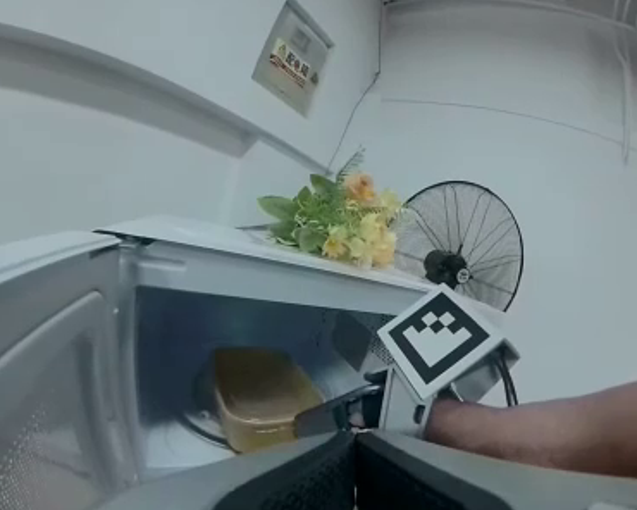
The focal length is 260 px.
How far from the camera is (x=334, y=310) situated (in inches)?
18.46

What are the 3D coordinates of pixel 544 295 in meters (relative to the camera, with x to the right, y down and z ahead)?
(1.276, 0.178, 1.145)

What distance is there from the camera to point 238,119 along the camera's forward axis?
1.24 m

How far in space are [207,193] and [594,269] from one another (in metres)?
2.15

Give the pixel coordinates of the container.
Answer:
[259, 397]

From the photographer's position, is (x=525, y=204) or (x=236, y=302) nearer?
(x=236, y=302)

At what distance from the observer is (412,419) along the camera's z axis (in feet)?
0.43

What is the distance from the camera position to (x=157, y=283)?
0.17m

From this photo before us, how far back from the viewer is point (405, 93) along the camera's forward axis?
5.679 ft

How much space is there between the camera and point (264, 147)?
1445 millimetres

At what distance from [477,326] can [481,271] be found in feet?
3.62

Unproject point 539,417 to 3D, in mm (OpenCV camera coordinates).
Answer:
(143, 101, 111)

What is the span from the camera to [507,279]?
99.4 cm

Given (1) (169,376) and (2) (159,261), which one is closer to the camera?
(2) (159,261)

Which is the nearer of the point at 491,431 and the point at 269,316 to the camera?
the point at 491,431

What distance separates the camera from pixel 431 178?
158.5 centimetres

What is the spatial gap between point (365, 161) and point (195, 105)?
1151 mm

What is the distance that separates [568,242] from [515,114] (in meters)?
0.86
